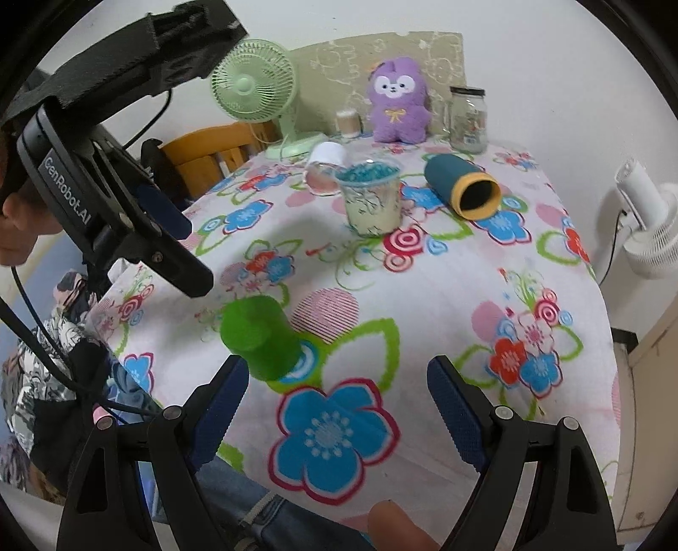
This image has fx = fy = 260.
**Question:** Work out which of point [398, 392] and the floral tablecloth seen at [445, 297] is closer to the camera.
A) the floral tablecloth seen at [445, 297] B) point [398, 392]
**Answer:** B

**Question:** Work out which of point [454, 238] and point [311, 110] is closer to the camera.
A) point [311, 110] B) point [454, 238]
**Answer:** B

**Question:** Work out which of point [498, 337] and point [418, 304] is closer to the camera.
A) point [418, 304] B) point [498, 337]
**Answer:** B

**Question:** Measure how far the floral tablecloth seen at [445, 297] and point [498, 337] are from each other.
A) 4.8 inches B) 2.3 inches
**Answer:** B

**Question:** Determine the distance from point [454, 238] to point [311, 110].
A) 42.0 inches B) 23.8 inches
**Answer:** B

